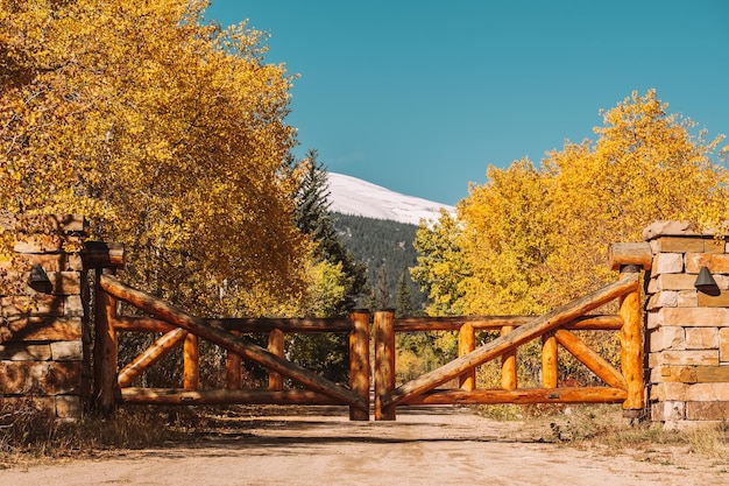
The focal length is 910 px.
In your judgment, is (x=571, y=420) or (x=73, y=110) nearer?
(x=73, y=110)

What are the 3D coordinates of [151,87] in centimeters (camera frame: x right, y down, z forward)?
(-426, -311, 1828)

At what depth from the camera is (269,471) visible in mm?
8547

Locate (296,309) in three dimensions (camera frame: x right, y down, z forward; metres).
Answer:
(-2.78, 2.71, 37.19)

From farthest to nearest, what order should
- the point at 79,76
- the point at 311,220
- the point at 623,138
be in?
the point at 311,220 > the point at 623,138 > the point at 79,76

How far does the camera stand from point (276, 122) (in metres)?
28.9

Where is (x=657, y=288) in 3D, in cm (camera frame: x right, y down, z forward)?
(396, 61, 1234)

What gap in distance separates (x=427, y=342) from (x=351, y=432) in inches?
2272

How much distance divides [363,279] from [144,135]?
48456 mm

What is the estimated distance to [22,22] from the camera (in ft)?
52.3

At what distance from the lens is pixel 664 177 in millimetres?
27922

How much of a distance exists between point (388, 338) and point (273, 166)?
1457 cm

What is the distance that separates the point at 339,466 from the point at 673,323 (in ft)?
17.7

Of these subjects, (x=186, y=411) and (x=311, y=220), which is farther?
(x=311, y=220)

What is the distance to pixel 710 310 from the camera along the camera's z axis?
12.1m

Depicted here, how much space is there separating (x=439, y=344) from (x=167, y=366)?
110ft

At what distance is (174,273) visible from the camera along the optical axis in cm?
1852

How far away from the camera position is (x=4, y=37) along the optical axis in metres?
13.6

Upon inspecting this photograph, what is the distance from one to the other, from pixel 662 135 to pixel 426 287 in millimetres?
34667

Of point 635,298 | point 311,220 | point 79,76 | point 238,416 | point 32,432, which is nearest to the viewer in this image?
point 32,432

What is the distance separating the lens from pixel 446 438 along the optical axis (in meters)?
13.6

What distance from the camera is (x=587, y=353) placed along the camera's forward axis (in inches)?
488

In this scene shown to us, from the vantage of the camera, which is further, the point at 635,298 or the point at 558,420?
the point at 558,420
